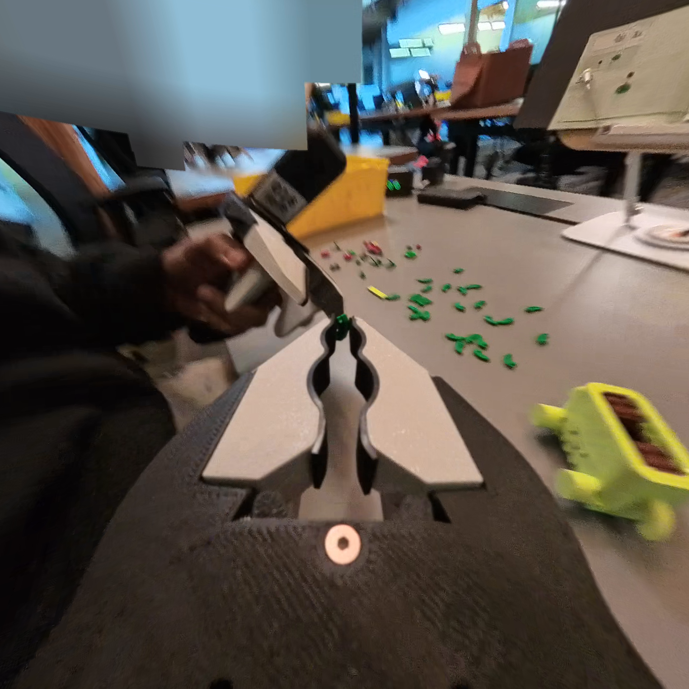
Weighing the point at (x=261, y=195) against the point at (x=73, y=564) for camera distance, the nearer is the point at (x=73, y=564).
Seen from the camera, the point at (x=586, y=198) lies at a depth of 587 millimetres.
The image puts the point at (x=34, y=329) at a depth of 214 millimetres.
The camera's distance to the point at (x=164, y=289) comes out to 254 millimetres.
A string stretched from the point at (x=586, y=198) to the point at (x=73, y=564) would measure 873 millimetres.
The depth gap between the point at (x=490, y=85) and the farther point at (x=32, y=219) is 606 millimetres.
Straight-line distance, the point at (x=34, y=329) to the point at (x=261, y=195): 201 millimetres.
